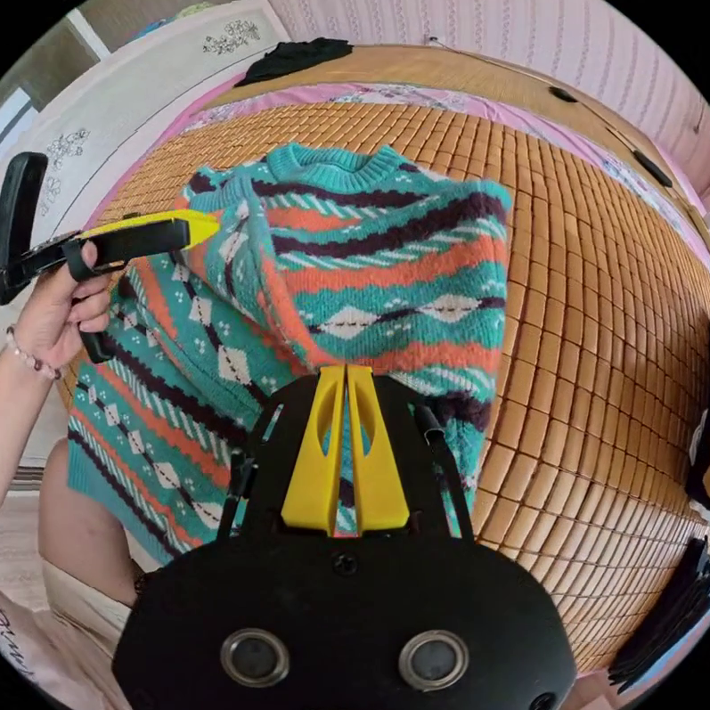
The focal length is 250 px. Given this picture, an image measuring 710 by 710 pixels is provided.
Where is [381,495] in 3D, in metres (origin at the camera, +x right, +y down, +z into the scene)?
(0.008, 0.039, 0.063)

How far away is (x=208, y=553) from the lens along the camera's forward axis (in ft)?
0.13

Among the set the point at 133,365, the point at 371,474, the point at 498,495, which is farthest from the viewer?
the point at 133,365

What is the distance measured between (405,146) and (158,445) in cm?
53.8

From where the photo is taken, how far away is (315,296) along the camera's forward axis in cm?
23.1

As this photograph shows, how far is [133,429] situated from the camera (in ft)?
0.74

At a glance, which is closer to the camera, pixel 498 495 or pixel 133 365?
pixel 498 495

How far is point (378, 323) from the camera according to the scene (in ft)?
0.70

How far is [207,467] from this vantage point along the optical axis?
199 mm

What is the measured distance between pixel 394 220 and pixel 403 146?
0.21 metres

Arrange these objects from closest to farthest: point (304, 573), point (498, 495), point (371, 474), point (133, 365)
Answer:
point (304, 573) < point (371, 474) < point (498, 495) < point (133, 365)

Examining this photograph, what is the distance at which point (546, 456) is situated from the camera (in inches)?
6.94

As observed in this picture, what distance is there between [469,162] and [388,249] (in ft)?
0.78

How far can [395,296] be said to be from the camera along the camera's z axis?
21.8 centimetres

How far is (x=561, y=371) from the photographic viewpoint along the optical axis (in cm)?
19.7

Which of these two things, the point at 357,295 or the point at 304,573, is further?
the point at 357,295

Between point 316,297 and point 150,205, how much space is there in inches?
21.76

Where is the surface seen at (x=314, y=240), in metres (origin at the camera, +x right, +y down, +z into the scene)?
(-0.043, -0.125, 0.254)

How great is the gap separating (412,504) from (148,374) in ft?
1.06

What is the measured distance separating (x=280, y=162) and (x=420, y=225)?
9.76 inches

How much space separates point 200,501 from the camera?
18.9 cm

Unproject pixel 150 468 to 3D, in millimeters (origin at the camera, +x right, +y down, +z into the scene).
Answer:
(-233, 126, 209)

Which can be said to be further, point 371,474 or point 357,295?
point 357,295
